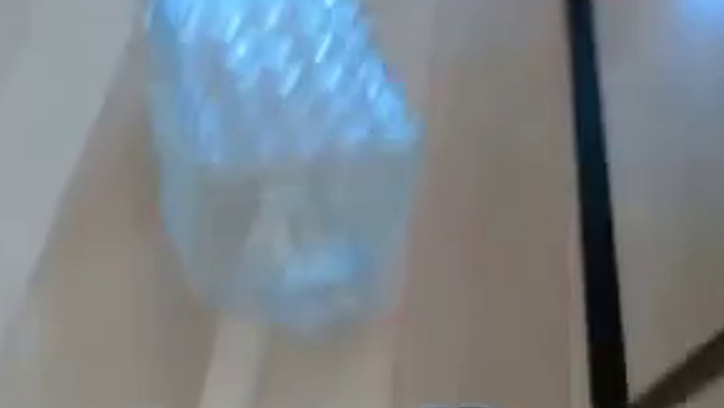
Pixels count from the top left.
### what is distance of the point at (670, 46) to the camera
304 mm

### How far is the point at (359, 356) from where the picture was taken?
202 mm

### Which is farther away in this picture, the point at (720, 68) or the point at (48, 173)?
the point at (720, 68)

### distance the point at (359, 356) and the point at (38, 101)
111 mm

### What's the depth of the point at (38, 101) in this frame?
224 mm

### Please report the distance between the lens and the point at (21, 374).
179 mm

